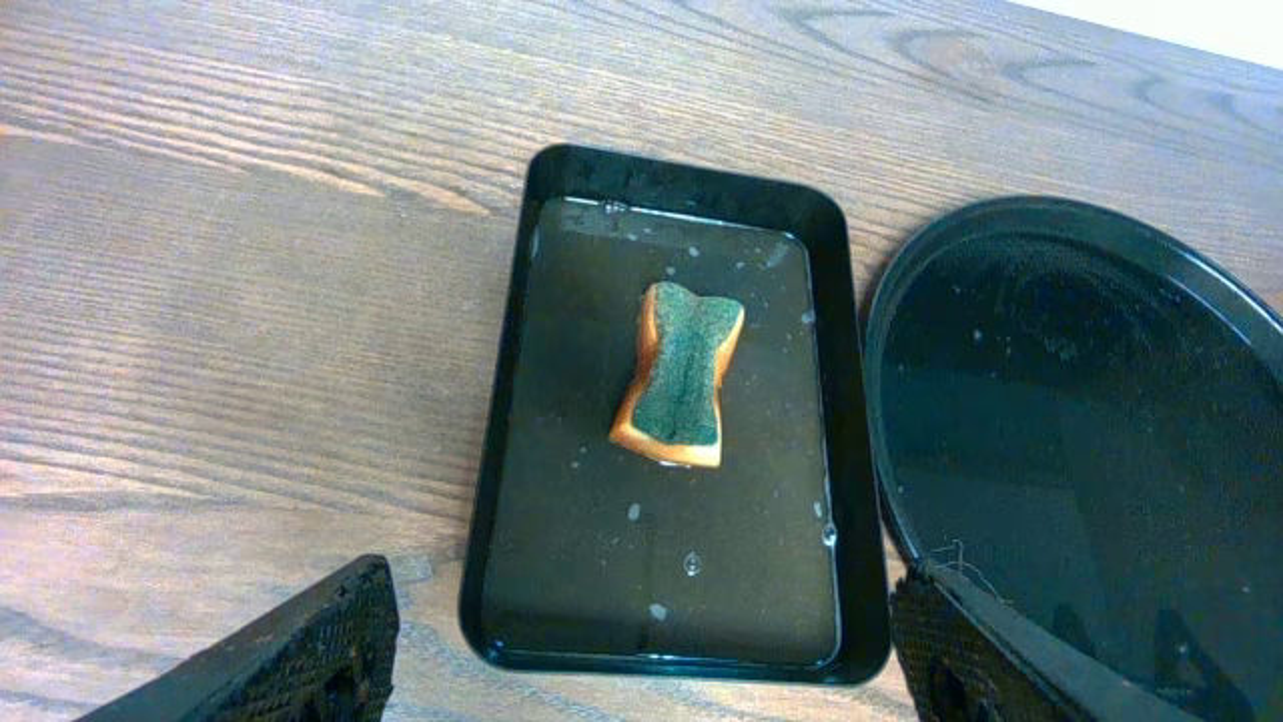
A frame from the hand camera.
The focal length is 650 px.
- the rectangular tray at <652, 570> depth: 31.1 centimeters
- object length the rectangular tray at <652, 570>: 27.2 centimeters
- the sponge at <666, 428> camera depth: 31.6 centimeters
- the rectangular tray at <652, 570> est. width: 19.3 centimeters
